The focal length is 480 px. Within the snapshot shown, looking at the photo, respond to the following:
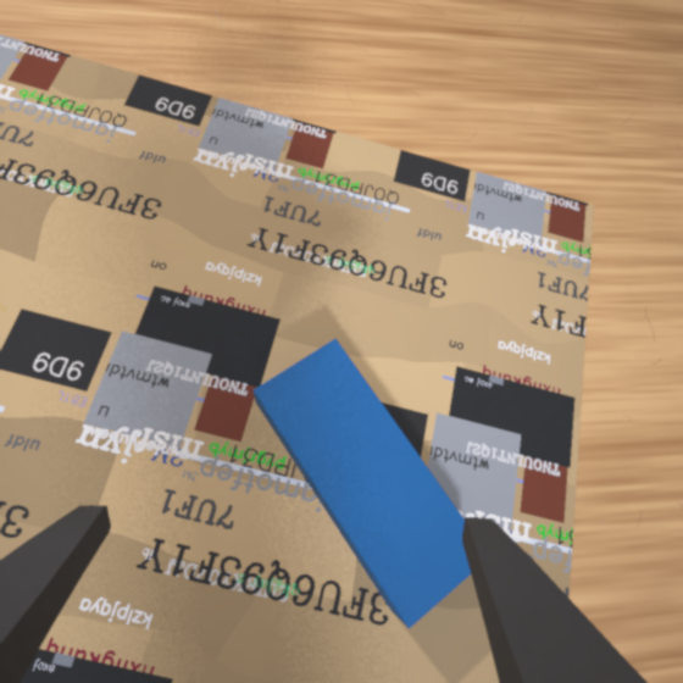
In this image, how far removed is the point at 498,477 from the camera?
235mm

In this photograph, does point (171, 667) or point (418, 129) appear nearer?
point (171, 667)

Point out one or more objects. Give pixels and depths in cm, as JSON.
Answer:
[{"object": "block", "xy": [368, 479], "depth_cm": 19.7}]

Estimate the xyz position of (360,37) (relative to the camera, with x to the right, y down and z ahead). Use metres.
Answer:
(0.012, -0.201, 0.314)

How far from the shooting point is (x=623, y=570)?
0.229 meters

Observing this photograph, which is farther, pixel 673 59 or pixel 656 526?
pixel 673 59

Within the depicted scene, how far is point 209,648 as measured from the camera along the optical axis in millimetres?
197

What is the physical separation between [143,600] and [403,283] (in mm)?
193

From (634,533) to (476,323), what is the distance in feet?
0.423

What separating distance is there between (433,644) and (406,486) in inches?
2.93

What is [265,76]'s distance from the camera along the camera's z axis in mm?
294

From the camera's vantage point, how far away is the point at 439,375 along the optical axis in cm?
24.7

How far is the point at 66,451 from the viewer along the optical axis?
0.213 meters

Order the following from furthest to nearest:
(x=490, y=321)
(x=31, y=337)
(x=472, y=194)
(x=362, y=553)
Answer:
(x=472, y=194), (x=490, y=321), (x=31, y=337), (x=362, y=553)

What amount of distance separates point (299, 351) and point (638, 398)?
18.5 centimetres

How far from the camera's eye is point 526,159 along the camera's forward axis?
0.984 feet

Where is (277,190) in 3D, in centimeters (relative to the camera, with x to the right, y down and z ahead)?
(-3.6, -8.5, 26.9)

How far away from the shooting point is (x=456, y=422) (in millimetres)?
241
